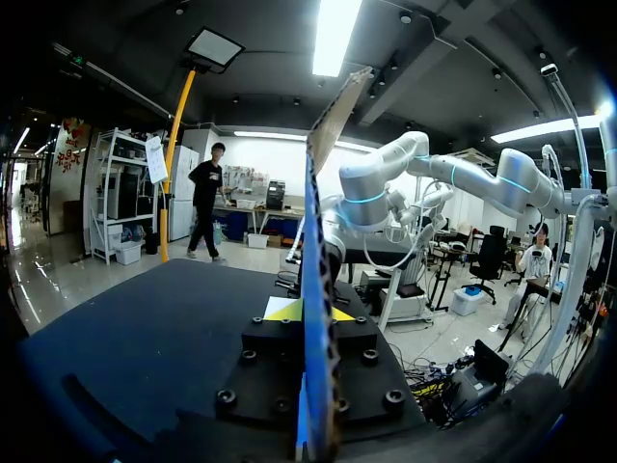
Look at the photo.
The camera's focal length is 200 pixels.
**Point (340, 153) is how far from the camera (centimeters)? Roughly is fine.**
roughly 487 centimeters

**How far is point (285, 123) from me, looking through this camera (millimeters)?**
roughly 4286 millimeters

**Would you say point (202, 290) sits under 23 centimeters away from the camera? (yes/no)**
no

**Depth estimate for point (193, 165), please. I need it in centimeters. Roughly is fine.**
roughly 387 centimeters

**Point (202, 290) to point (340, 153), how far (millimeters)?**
roughly 4946 millimeters

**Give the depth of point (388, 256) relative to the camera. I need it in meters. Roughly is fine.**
roughly 1.32 meters

